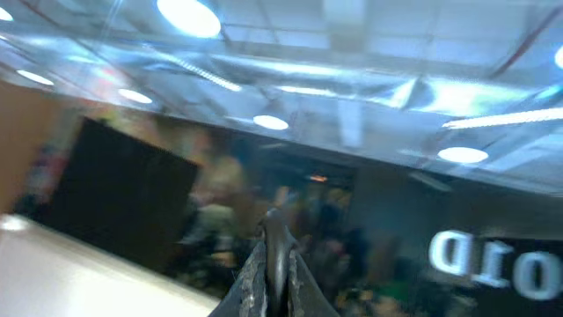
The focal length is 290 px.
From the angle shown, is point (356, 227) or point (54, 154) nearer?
point (356, 227)

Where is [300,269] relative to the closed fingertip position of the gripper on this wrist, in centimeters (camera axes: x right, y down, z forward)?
(0.6, -0.6, -2.1)

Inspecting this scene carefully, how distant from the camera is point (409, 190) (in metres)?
0.656

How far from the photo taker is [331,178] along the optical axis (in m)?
0.712

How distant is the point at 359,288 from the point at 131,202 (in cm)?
71.9

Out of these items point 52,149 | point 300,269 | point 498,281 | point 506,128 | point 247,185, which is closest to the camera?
point 300,269

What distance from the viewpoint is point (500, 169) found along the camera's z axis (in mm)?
623

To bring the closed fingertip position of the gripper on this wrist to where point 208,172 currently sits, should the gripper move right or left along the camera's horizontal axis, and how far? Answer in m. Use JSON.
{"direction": "left", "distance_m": 0.220}

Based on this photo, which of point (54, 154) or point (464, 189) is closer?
point (464, 189)

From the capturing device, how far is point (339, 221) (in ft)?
2.227

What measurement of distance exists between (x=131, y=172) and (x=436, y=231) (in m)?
0.909

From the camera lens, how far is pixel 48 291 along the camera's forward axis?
78.2 centimetres

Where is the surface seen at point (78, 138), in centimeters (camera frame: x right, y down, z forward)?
(-72.9, -6.7, 102.9)

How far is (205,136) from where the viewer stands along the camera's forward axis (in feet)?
3.058

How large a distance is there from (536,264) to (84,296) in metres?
1.059

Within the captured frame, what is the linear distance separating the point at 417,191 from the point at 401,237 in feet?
0.361

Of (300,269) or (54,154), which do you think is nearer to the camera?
(300,269)

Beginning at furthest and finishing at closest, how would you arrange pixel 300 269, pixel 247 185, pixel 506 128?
1. pixel 247 185
2. pixel 506 128
3. pixel 300 269

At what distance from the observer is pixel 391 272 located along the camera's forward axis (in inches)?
24.55

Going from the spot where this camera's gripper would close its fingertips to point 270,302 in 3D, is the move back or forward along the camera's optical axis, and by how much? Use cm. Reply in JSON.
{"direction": "back", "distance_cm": 3.3}

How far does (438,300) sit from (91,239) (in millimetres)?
950

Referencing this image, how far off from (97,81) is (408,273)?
1.132 meters

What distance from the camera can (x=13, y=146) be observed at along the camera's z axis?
2.767ft

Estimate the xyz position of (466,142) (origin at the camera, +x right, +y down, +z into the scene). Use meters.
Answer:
(0.440, -0.035, 0.666)

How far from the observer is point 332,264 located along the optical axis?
0.658 meters

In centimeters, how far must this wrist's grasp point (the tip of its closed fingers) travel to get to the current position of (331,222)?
61.4

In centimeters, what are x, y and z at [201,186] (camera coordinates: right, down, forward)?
(-24.0, 9.0, 88.4)
